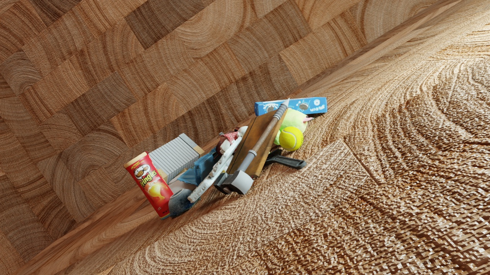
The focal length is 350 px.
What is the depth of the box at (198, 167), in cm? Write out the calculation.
Edges: (180, 180), (215, 147)
Actual size across the view ≈ 18.5 cm
Size in the image = sqrt((215 - 180)^2 + (180 - 147)^2) = 48 px
Distance = focal length * actual size / size in the image = 350 * 18.5 / 48 = 134.9 cm
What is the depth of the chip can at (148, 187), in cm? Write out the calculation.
Edges: (129, 161), (169, 216)
Actual size across the view ≈ 22.1 cm
Size in the image = sqrt((169 - 129)^2 + (216 - 161)^2) = 68 px
Distance = focal length * actual size / size in the image = 350 * 22.1 / 68 = 113.8 cm
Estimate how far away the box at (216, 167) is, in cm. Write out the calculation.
Edges: (241, 138), (190, 202)
Actual size across the view ≈ 23.4 cm
Size in the image = sqrt((241 - 190)^2 + (202 - 138)^2) = 82 px
Distance = focal length * actual size / size in the image = 350 * 23.4 / 82 = 99.9 cm
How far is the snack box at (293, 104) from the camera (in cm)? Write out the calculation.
Edges: (254, 110), (326, 104)
Actual size across the view ≈ 26.4 cm
Size in the image = sqrt((326 - 254)^2 + (110 - 104)^2) = 72 px
Distance = focal length * actual size / size in the image = 350 * 26.4 / 72 = 128.3 cm
